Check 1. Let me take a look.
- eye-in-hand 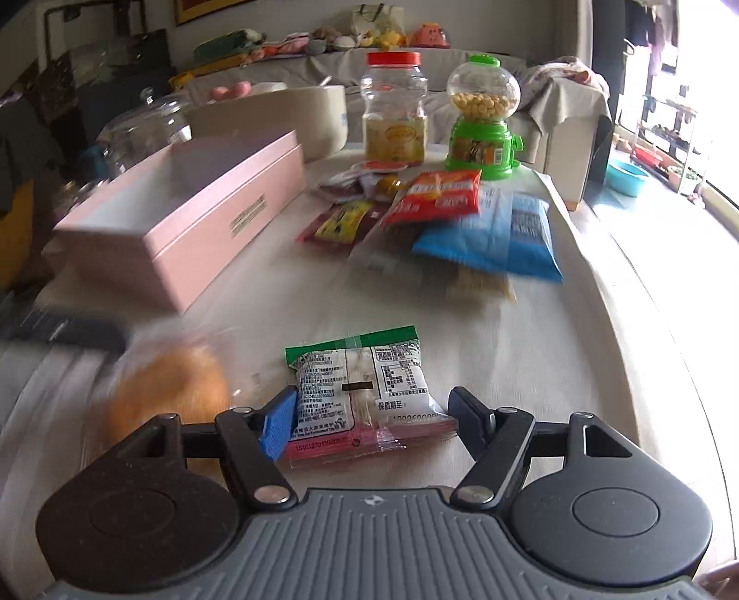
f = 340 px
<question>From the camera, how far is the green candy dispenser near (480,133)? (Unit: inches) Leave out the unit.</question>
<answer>13.5</answer>
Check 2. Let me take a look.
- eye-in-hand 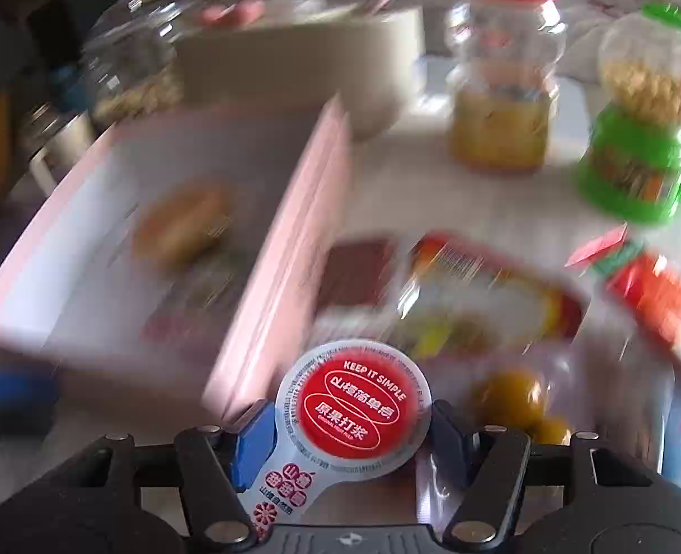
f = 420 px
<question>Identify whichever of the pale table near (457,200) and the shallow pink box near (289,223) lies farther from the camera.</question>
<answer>pale table</answer>
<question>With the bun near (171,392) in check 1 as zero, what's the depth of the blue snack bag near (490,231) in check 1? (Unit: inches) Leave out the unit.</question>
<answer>2.7</answer>
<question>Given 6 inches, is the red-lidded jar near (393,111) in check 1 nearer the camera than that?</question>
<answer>No.</answer>
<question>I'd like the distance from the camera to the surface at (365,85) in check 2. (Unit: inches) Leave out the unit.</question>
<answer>11.4</answer>
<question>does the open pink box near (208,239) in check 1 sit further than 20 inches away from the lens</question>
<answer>No.</answer>
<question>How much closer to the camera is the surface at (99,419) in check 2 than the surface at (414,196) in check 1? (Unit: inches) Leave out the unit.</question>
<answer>1.7</answer>
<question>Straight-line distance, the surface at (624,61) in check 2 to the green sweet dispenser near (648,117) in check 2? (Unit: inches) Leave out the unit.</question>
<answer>1.5</answer>
